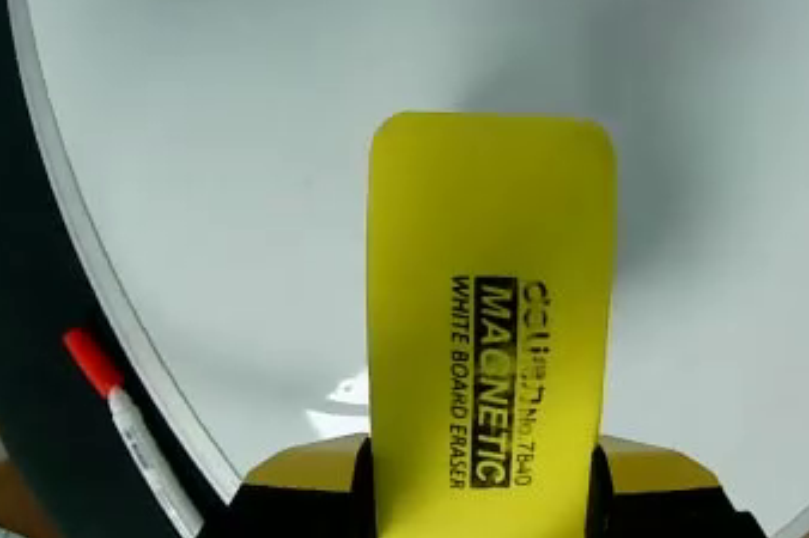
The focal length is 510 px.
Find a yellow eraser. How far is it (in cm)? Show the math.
Position in the image: (494, 206)
Edge pixels: (369, 353), (604, 353)
Apparent size = 604 - 369 = 235 px
Actual size ~ 4.3 cm
Distance from the camera = focal length * actual size / apparent size = 510 * 4.3 / 235 = 9.3 cm
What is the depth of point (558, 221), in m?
0.090
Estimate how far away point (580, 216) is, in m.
0.091
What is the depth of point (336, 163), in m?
0.186
